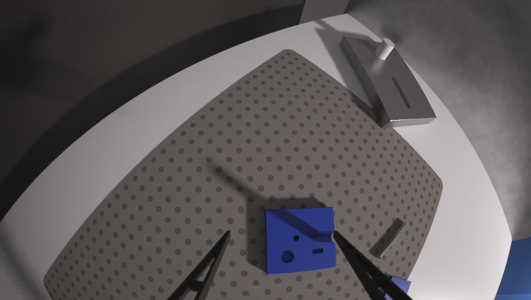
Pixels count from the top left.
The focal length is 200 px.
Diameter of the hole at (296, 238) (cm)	0.8
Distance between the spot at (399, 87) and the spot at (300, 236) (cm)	34.9
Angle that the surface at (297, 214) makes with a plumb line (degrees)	90
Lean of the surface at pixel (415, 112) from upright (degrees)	90
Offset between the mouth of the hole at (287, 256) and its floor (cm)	0.6
